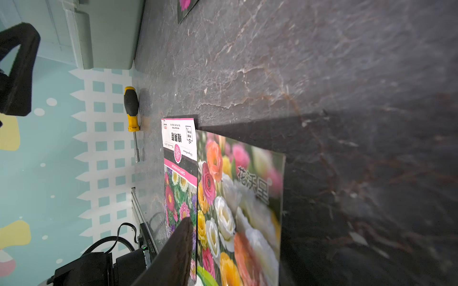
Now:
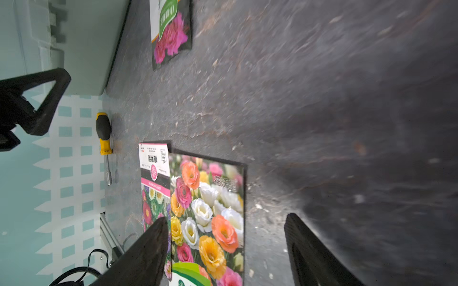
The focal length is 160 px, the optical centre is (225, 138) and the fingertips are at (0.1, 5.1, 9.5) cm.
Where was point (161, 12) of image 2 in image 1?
out of view
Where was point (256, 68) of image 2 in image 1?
out of view
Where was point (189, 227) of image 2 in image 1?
[212, 232]
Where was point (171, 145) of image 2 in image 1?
[198, 121]
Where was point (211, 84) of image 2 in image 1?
[264, 16]
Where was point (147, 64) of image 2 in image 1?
[172, 18]
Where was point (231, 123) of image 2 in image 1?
[305, 77]
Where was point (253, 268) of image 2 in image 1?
out of view
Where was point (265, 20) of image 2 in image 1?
out of view
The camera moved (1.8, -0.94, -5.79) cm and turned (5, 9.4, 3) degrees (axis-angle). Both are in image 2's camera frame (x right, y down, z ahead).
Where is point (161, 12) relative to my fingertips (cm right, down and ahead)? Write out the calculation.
In image 1: out of view, so can't triangulate
Depth by eye ≈ 21.5 cm
Right of the camera ≈ -8.6 cm
Down from the camera ≈ -15.9 cm
From the fingertips = (right, down, depth) − fingertips = (-8.6, -15.9, 21.5) − (0.1, 5.1, 9.5) = (-8.7, -21.0, 12.0) cm
Would the fingertips close on that exact spot? no
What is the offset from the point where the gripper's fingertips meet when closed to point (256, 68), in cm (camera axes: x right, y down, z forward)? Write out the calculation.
In image 1: out of view, so can't triangulate
Depth by eye ≈ 12.5 cm
Right of the camera ≈ 2.5 cm
Down from the camera ≈ -5.1 cm
From the fingertips = (right, down, depth) − fingertips = (2.5, -5.1, 12.5) − (0.1, 5.1, 9.5) = (2.4, -10.2, 3.0) cm
Would the fingertips close on that exact spot? no
